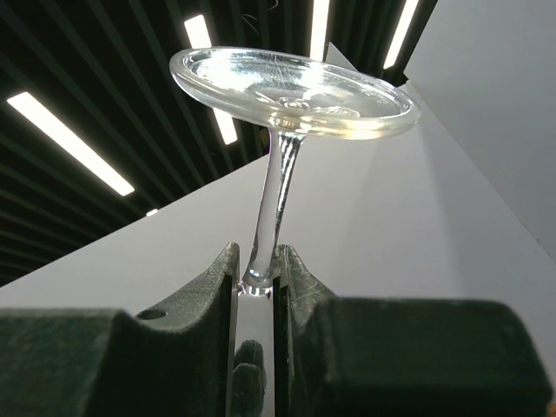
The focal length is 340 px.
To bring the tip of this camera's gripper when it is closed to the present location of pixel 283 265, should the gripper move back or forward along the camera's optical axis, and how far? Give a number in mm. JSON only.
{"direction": "back", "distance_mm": 34}

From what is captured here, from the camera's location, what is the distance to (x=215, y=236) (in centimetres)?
69.9

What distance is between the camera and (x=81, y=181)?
2.37 metres

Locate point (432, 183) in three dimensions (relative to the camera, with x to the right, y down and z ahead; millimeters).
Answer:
(315, -57, 698)

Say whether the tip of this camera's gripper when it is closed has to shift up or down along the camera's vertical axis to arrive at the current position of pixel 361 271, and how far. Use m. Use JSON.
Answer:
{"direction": "down", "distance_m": 0.097}

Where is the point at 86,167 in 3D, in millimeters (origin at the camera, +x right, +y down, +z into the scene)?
(-1262, -292, 2227)

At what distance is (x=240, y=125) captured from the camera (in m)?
2.71

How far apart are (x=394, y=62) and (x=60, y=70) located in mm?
2574

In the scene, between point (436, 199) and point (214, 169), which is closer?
point (436, 199)

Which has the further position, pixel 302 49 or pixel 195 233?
pixel 302 49

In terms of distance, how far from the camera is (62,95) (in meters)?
1.74

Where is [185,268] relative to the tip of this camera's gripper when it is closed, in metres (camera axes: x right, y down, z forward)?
(-0.178, 0.097, 0.531)

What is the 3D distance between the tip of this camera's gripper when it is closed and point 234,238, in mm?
552

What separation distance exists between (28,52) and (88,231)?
1761 millimetres

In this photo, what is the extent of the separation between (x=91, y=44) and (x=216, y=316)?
6.307ft

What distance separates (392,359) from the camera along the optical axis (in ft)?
0.10

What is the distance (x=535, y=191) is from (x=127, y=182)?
2.55 metres

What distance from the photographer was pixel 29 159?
195.2cm

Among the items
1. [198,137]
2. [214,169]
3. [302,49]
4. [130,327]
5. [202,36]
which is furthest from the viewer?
[214,169]

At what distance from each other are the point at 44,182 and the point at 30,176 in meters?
0.11

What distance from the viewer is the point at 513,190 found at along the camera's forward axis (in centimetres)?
64.7

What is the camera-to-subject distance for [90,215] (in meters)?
2.73

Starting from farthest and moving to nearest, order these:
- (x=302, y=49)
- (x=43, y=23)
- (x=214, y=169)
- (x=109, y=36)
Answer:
(x=214, y=169) > (x=302, y=49) > (x=109, y=36) > (x=43, y=23)

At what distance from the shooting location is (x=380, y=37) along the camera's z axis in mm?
2614

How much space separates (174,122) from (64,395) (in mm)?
2448

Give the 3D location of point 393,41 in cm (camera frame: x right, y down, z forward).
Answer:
(91.9, -136.9, 272.3)

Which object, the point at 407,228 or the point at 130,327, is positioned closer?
the point at 130,327
